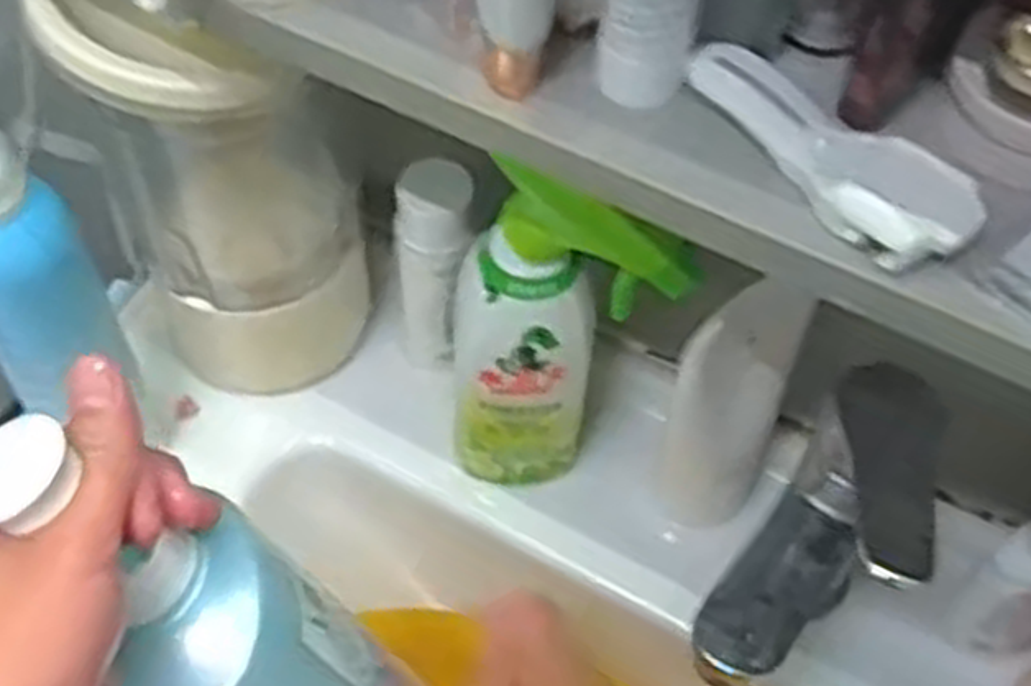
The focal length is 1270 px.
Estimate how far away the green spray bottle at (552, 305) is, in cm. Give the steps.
Opposite edges: (601, 202), (472, 476)
Physical size parallel to the image plane: about 14.1 cm
Size in pixels = sqrt((601 - 472)^2 + (476 - 202)^2) = 303 px
Distance = focal length * physical size / size in pixels = 1270 * 14.1 / 303 = 59.1 cm
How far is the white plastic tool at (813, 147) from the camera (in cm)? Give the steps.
Opposite edges: (687, 65), (976, 234)
Physical size parallel to the image plane: about 10.1 cm
Size in pixels = sqrt((976 - 687)^2 + (234 - 65)^2) = 335 px
Distance = focal length * physical size / size in pixels = 1270 * 10.1 / 335 = 38.3 cm
